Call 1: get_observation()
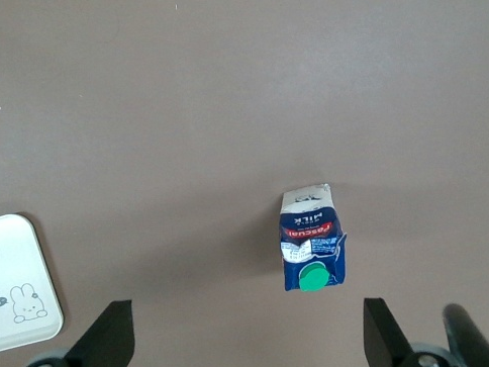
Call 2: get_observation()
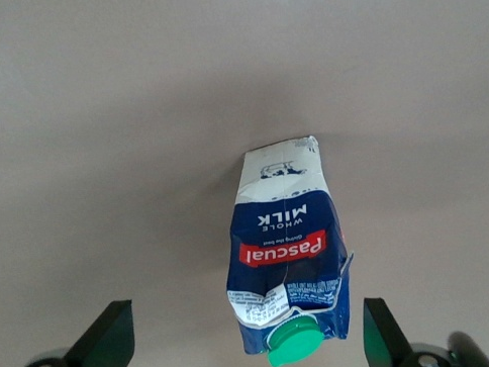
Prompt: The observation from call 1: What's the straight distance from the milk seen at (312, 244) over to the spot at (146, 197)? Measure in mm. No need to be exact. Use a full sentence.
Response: The distance from the milk seen at (312, 244) to the spot at (146, 197) is 324 mm.

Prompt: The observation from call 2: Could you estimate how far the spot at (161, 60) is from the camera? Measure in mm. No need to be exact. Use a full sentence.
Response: Looking through the camera, the spot at (161, 60) is about 369 mm away.

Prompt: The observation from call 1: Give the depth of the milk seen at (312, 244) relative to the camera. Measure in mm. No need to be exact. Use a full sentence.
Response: The distance between the lens and the milk seen at (312, 244) is 427 mm.

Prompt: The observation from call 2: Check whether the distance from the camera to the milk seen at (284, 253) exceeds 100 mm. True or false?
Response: True

